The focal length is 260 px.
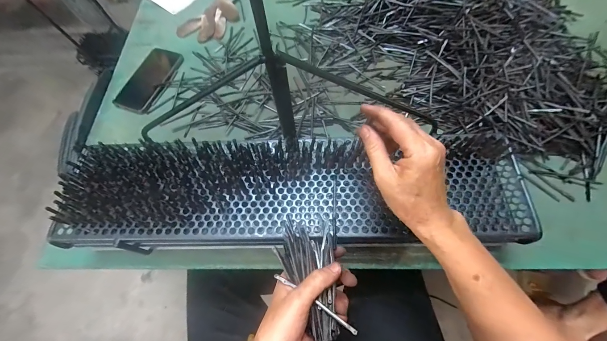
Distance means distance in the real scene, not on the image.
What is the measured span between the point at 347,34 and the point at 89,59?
1.229 meters

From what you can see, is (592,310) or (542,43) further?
(592,310)

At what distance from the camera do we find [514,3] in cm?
48.4

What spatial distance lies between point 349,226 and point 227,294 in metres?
0.289

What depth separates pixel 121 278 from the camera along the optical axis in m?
0.923

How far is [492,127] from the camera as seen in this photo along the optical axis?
17.22 inches

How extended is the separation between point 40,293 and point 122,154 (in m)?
1.112

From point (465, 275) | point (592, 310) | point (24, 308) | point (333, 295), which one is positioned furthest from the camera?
point (24, 308)

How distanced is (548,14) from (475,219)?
47.7 cm

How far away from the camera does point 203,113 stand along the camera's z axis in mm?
508

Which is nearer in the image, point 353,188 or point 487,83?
point 353,188

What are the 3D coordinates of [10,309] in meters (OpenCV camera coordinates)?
(-1.139, 0.539, 0.993)

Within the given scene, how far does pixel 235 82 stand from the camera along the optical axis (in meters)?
0.528

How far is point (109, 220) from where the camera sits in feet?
1.079

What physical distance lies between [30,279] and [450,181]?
149.2cm

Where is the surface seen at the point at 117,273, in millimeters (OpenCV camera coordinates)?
(-669, 370, 919)

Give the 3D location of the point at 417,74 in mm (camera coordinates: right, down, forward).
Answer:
(226, -190, 505)

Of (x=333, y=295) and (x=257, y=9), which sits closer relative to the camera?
(x=257, y=9)

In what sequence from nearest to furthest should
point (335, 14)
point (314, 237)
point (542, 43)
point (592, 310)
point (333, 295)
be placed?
point (333, 295), point (314, 237), point (542, 43), point (335, 14), point (592, 310)

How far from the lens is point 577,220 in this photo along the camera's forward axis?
1.283ft

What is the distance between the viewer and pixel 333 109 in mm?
497

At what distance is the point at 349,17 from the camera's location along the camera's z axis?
586 mm

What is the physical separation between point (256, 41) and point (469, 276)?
0.590 metres
